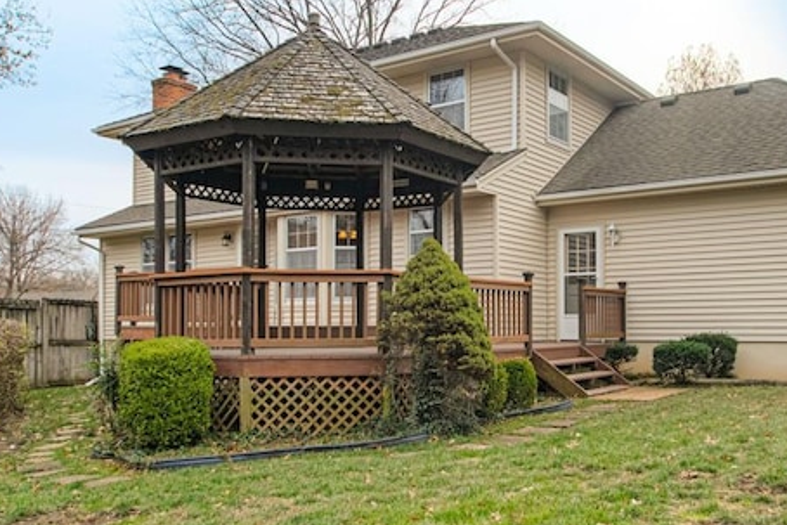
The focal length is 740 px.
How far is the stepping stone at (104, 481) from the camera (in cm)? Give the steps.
Edges: (84, 486), (129, 476)
Physical size ≈ 36.9 cm
Size in the image = √((129 - 84)² + (486 - 476)²) = 46 px
Distance from the camera = focal length · physical size / size in the image = 740 · 36.9 / 46 = 593.6 cm
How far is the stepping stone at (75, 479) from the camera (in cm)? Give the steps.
Edges: (57, 481), (92, 476)
Physical size ≈ 28.8 cm
Size in the image = √((92 - 57)² + (481 - 476)²) = 35 px
Distance from the camera = focal length · physical size / size in the image = 740 · 28.8 / 35 = 608.9 cm
